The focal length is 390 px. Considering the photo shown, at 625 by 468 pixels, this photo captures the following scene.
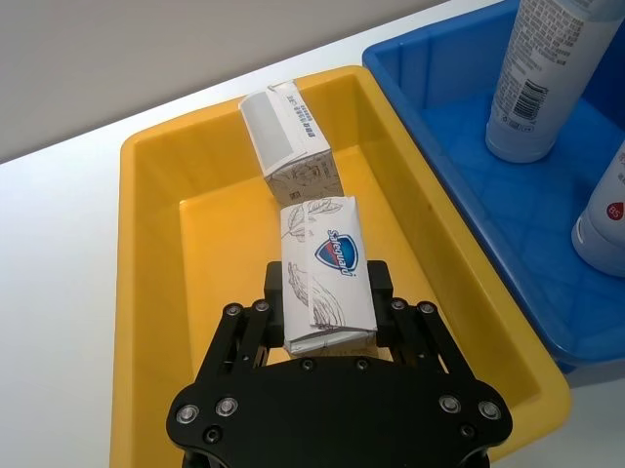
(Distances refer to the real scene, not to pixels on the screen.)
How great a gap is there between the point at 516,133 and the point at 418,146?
0.09 m

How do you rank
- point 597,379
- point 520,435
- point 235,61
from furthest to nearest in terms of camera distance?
point 235,61 → point 597,379 → point 520,435

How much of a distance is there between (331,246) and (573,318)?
16.6cm

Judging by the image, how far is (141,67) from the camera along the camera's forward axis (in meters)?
0.35

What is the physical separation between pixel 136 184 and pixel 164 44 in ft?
0.58

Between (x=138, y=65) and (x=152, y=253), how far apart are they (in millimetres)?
213

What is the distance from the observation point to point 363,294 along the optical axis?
147 millimetres

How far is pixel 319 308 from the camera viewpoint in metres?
0.14

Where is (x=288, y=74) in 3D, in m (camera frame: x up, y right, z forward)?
(0.161, -0.024, 0.385)

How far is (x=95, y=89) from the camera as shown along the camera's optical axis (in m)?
0.35

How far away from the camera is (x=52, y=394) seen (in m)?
0.24

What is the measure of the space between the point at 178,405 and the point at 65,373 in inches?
7.76

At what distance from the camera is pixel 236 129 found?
0.27 m

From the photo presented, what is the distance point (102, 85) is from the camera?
1.135ft

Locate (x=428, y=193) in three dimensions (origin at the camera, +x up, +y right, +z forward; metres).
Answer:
(0.021, 0.060, 0.199)

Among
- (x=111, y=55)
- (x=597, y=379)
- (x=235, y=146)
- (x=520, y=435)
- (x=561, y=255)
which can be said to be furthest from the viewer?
(x=111, y=55)

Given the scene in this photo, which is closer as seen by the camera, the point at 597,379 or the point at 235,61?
the point at 597,379

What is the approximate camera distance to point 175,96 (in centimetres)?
38.7

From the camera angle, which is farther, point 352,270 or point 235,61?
point 235,61

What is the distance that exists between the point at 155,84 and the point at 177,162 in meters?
0.14

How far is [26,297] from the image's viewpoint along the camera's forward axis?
0.28 m

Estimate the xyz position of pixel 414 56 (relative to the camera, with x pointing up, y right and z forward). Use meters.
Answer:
(0.132, 0.076, 0.283)
